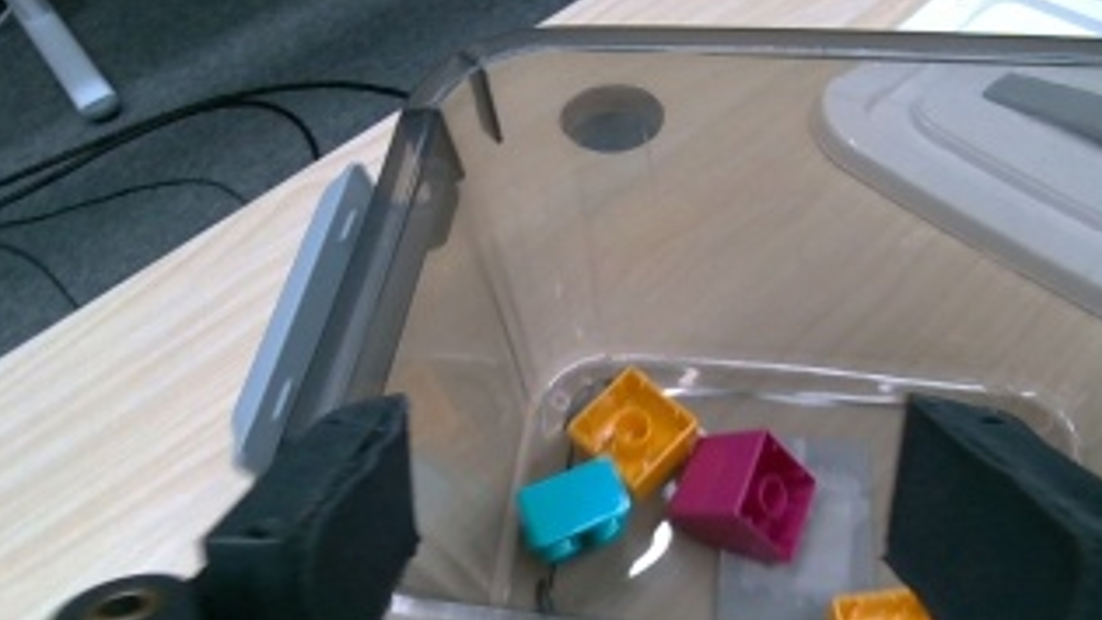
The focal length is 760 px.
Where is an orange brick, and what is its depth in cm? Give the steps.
Position in the image: (638, 429)
Opposite edges: (594, 398), (676, 464)
Size in the image = sqrt((676 - 594)^2 + (464 - 398)^2) = 105 px
Physical size ≈ 3.6 cm
Distance from the camera = focal length * physical size / size in the image = 760 * 3.6 / 105 = 26.1 cm
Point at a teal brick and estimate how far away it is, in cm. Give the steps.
Position in the image: (571, 509)
Opposite edges: (524, 531), (628, 490)
Size in the image = sqrt((628 - 524)^2 + (531 - 490)^2) = 112 px
Physical size ≈ 3.6 cm
Distance from the camera = focal length * physical size / size in the image = 760 * 3.6 / 112 = 24.4 cm
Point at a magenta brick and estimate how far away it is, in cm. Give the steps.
Position in the image: (743, 495)
Opposite edges: (684, 470), (807, 511)
Size in the image = sqrt((807 - 684)^2 + (511 - 470)^2) = 130 px
Physical size ≈ 4.4 cm
Distance from the camera = focal length * physical size / size in the image = 760 * 4.4 / 130 = 25.7 cm
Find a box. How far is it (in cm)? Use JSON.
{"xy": [428, 201], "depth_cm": 19.1}
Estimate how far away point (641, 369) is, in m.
0.295
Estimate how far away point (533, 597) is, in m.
0.254
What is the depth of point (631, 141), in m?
0.218
